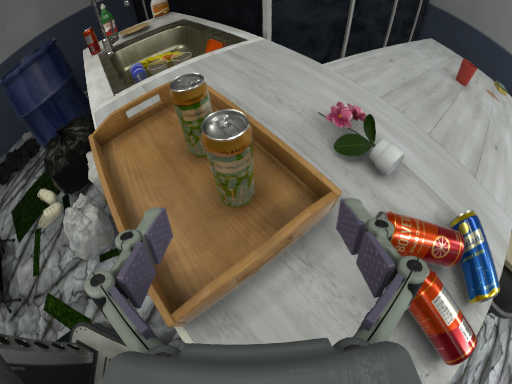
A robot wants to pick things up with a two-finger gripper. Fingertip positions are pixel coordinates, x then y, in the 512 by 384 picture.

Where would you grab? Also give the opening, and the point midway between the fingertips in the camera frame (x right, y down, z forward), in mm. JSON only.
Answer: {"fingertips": [[370, 142], [396, 180]], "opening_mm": 84, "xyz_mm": [216, -54, 347]}

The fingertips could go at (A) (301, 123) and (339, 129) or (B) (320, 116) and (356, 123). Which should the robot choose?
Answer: B

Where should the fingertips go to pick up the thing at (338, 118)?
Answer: [[320, 119], [355, 130]]

